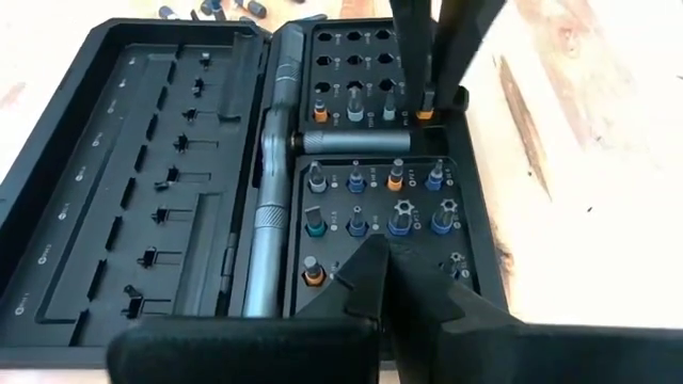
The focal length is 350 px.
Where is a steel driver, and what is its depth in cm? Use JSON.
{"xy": [271, 192], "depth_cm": 13.8}
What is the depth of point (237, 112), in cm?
16.7
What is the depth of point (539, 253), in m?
0.138
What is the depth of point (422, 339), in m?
0.065
